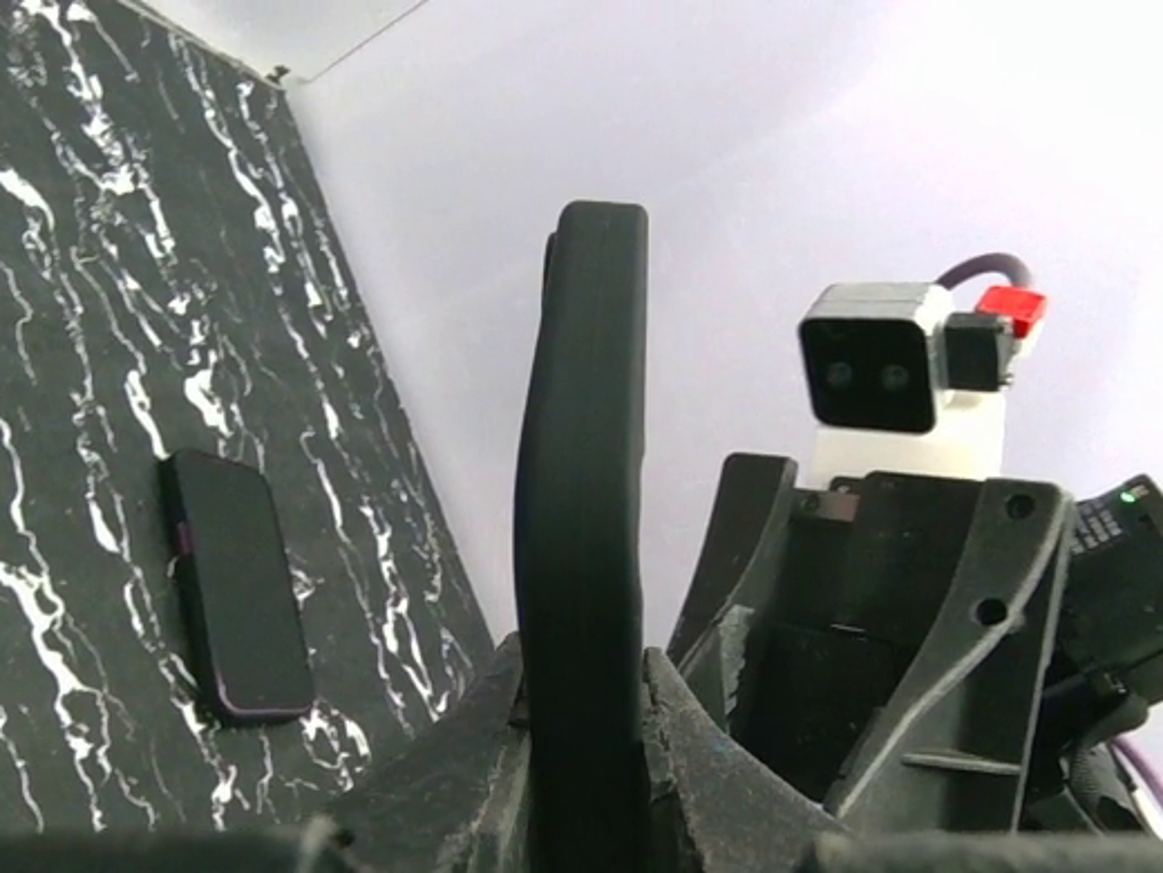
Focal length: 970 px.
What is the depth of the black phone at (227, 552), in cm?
54.0
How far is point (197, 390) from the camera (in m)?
0.565
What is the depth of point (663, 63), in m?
0.747
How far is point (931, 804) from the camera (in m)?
0.237
